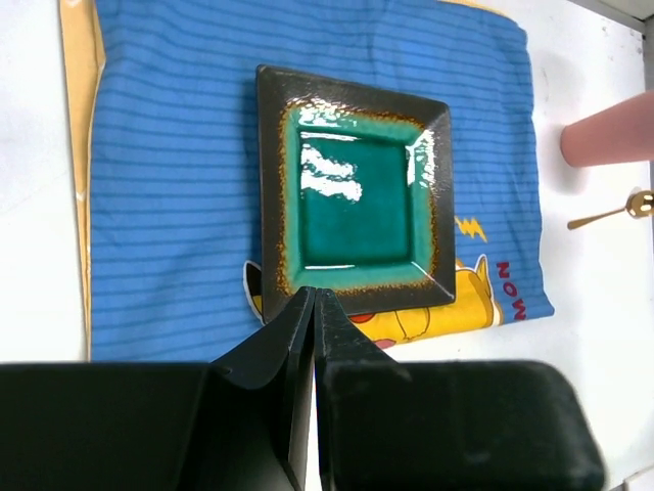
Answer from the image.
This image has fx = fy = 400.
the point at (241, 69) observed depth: 13 in.
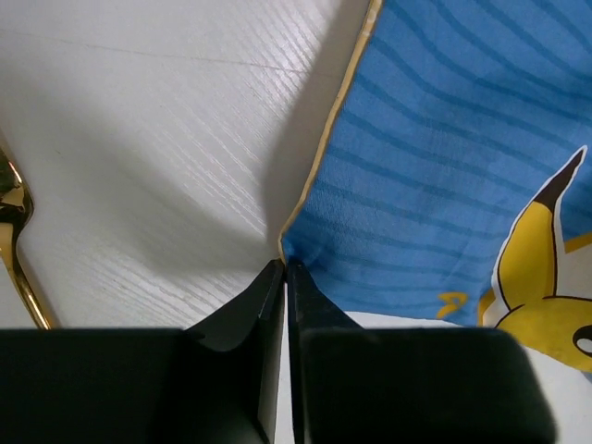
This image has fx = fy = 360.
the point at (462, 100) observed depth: 5 in.
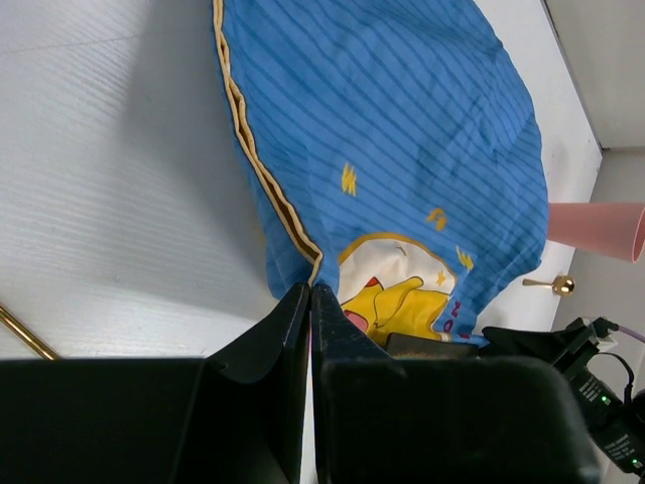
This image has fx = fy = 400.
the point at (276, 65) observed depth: 10 in.
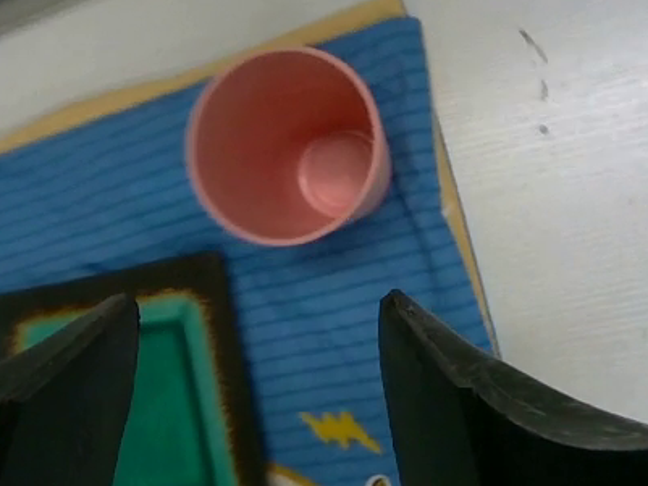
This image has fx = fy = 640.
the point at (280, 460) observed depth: 16 in.
